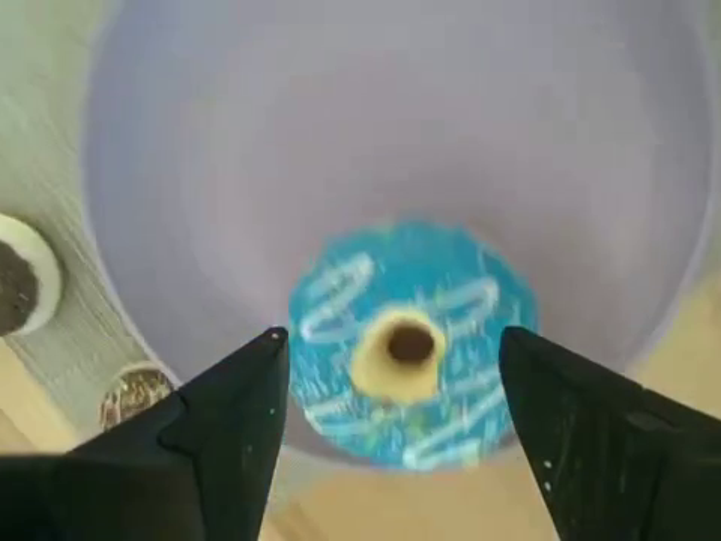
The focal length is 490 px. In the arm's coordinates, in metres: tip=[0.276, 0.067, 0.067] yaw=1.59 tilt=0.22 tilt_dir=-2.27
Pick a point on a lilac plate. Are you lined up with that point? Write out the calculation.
Lilac plate: at (256, 134)
Spot straight below the gripper: (416, 307)
Gap right in the picture ~ -0.060 m
Gap up in the picture ~ 0.053 m
Picture right, in the arm's axes = (cos(yaw), sin(yaw)) = (cos(1.59), sin(1.59)) = (-0.019, 1.000)
Picture up, in the arm's axes = (-sin(yaw), cos(yaw)) = (-1.000, -0.019)
Move = gap right * picture right + gap up * picture up = -0.060 * (-0.019, 1.000) + 0.053 * (-1.000, -0.019) = (-0.052, -0.061) m
New position = tip + move = (0.276, 0.067) + (-0.052, -0.061) = (0.224, 0.006) m
Length of the move = sqrt((-0.052)**2 + (-0.061)**2) = 0.080 m
Lined up (within 0.02 m)? 0.080 >= 0.02, so no
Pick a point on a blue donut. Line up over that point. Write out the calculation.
Blue donut: at (401, 365)
Spot straight below the gripper: (416, 307)
Gap right in the picture ~ -0.004 m
Gap up in the picture ~ -0.022 m
Picture right, in the arm's axes = (cos(yaw), sin(yaw)) = (cos(1.59), sin(1.59)) = (-0.019, 1.000)
Picture up, in the arm's axes = (-sin(yaw), cos(yaw)) = (-1.000, -0.019)
Move = gap right * picture right + gap up * picture up = -0.004 * (-0.019, 1.000) + (-0.022) * (-1.000, -0.019) = (0.022, -0.004) m
New position = tip + move = (0.276, 0.067) + (0.022, -0.004) = (0.298, 0.063) m
Length of the move = sqrt(0.022**2 + (-0.004)**2) = 0.022 m
Already lined up (within 0.02 m)? 0.022 >= 0.02, so no
